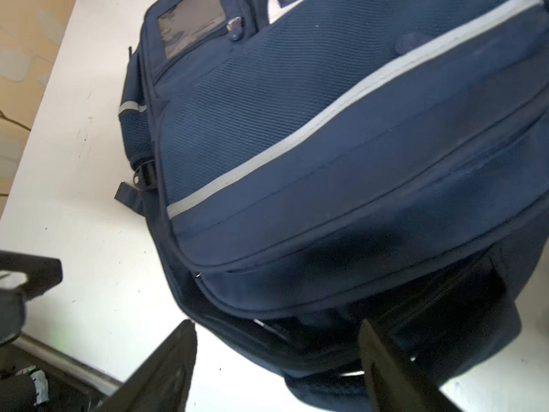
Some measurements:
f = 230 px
depth of the spot at pixel (377, 40): 5.2 inches
the spot at pixel (265, 147) distance to camera: 5.9 inches
sensor-to-spot at pixel (479, 41) distance: 4.1 inches
sensor-to-spot at pixel (168, 146) distance: 7.2 inches
greater camera distance (the spot at pixel (540, 75), the spot at pixel (215, 129)): the spot at pixel (215, 129)
